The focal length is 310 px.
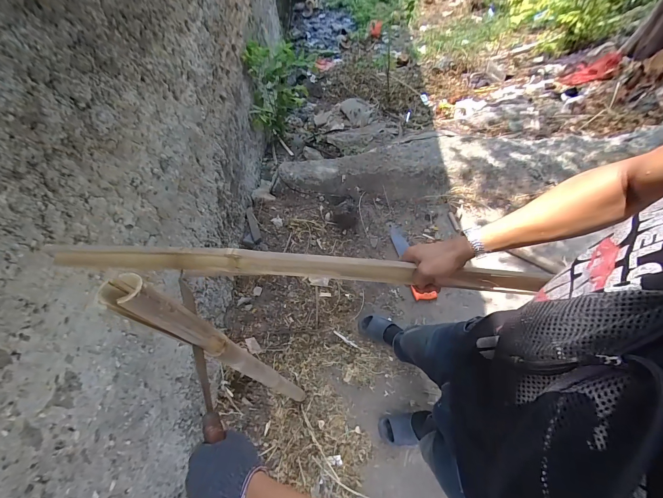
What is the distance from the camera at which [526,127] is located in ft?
6.981

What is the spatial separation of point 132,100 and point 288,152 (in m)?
1.450

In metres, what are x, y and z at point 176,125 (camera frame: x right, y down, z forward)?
(-0.598, -0.476, 1.195)

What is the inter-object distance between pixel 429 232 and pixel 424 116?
119.7 centimetres

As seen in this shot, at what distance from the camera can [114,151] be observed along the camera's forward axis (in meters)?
0.860

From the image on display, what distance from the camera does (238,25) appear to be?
221.2 centimetres

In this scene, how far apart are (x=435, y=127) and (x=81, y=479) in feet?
8.115

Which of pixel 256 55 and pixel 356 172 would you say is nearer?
pixel 356 172

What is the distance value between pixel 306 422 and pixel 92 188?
1.144 meters

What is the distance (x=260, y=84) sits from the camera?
2295 mm

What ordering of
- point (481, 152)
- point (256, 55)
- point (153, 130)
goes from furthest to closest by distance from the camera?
point (256, 55) → point (481, 152) → point (153, 130)

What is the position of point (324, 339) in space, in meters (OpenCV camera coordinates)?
(-0.031, 0.436, 1.486)

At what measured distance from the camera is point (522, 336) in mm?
277

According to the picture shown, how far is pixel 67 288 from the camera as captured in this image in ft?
2.254

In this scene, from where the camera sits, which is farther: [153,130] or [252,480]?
[153,130]

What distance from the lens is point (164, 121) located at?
112.8cm

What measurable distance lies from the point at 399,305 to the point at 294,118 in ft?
6.388

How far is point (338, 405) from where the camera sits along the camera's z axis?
136.2cm

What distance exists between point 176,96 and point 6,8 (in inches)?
24.30

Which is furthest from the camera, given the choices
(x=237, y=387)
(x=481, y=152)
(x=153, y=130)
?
(x=481, y=152)

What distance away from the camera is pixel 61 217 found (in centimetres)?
67.6

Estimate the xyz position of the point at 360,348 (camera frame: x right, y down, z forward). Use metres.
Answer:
(0.137, 0.473, 1.477)

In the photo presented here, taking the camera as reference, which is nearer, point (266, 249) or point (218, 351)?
point (218, 351)
